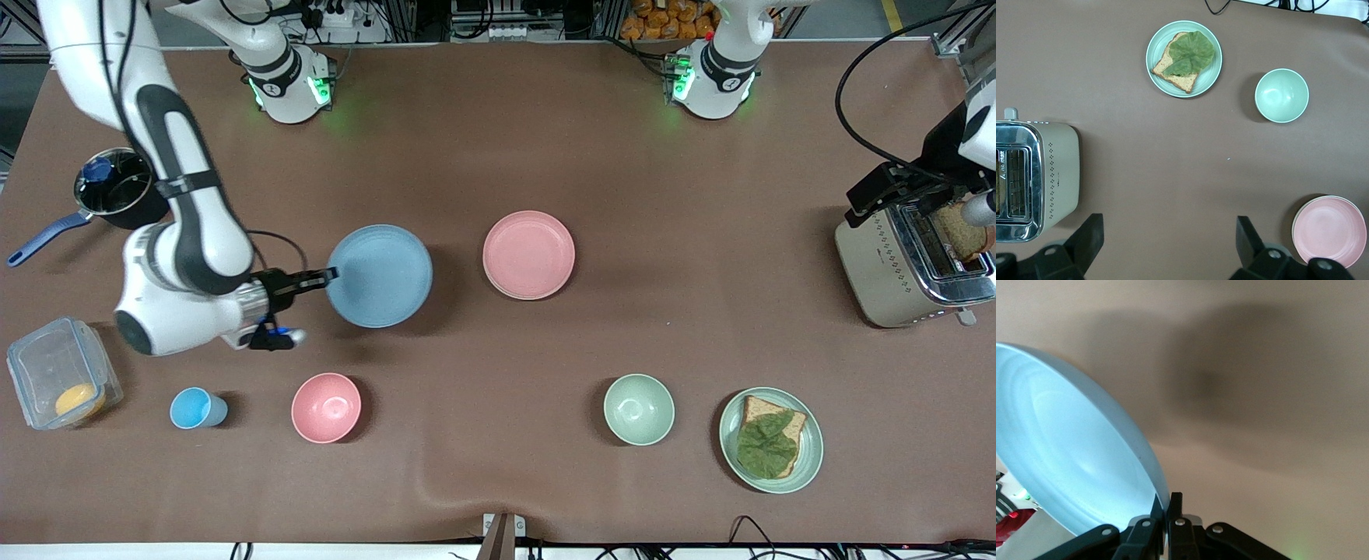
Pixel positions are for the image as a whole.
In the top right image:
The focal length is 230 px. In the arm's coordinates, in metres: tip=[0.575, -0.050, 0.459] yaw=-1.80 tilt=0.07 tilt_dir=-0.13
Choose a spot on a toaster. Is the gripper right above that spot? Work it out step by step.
Toaster: at (1037, 181)
Going straight down, the gripper lands at: (1182, 162)
Gap right in the image ≈ -0.291 m
Gap up in the image ≈ -0.015 m
Image right, in the arm's axes = (cos(yaw), sin(yaw)) = (cos(-1.80), sin(-1.80)) = (-0.227, -0.974)
Image up, in the arm's axes = (-sin(yaw), cos(yaw)) = (0.974, -0.227)
Move = gap right × image right + gap up × image up = -0.291 × (-0.227, -0.974) + (-0.015) × (0.974, -0.227) = (0.051, 0.287) m
New position = tip + move = (0.575, -0.050) + (0.051, 0.287) = (0.626, 0.237) m
Distance to move = √(0.051² + 0.287²) = 0.291 m
Lined up (within 0.02 m)? 0.291 ≥ 0.02, so no
